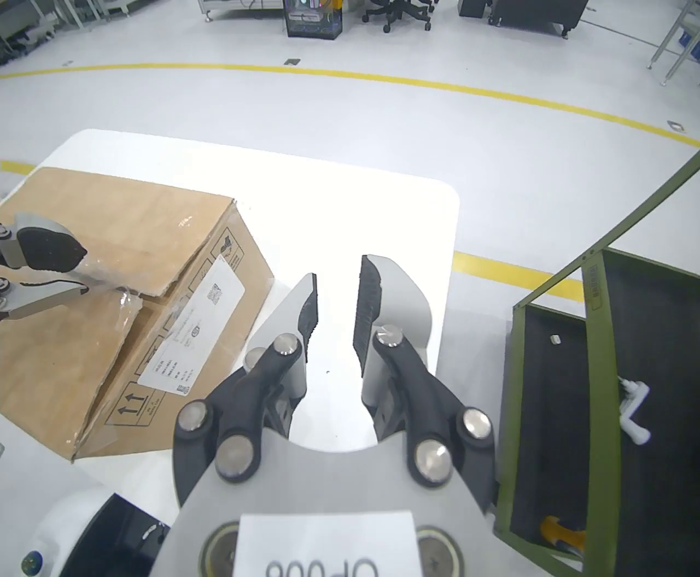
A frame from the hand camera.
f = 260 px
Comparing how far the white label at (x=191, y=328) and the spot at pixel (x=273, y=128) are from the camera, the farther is the spot at pixel (x=273, y=128).
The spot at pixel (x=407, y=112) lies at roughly 163 centimetres from the camera.
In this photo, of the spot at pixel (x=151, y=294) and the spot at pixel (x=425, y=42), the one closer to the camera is the spot at pixel (x=151, y=294).
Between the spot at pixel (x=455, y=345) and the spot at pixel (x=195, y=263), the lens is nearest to the spot at pixel (x=195, y=263).
